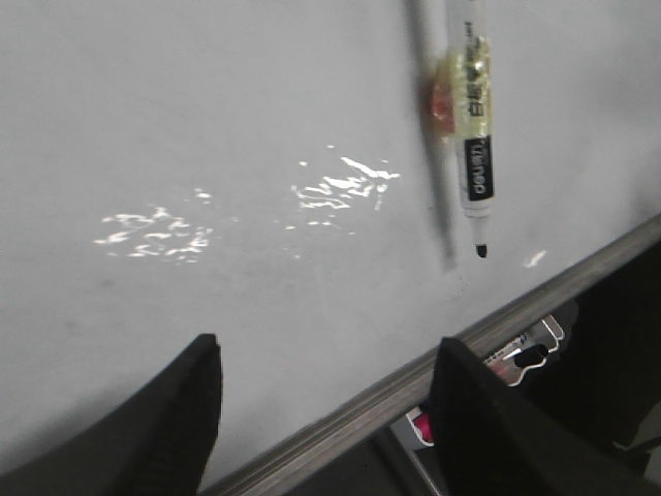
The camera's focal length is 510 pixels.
TCP correction for the marker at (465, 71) = Right: 2 inches, up: 2 inches.
end effector to the marker axial = 5 inches.
